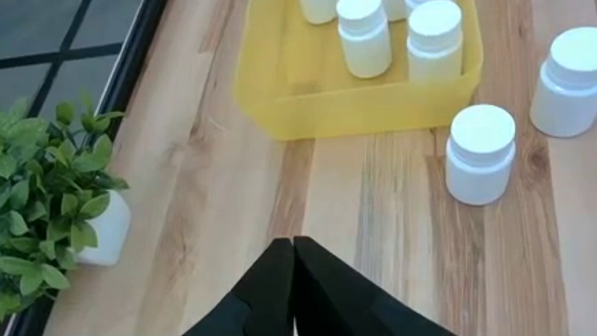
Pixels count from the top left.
Check whether the distance from the camera to the point at (211,19) exceeds 22 centimetres. Answer yes or no.
yes
Check whether the distance from the camera to the point at (369,323) exceeds 4 centimetres. Answer yes or no.
yes
Check whether the distance from the camera to the point at (521,219) exceeds 13 centimetres. Answer yes or no.
yes
Check whether the distance from the camera to the point at (467,232) exceeds 70 centimetres. Answer yes or no.
no
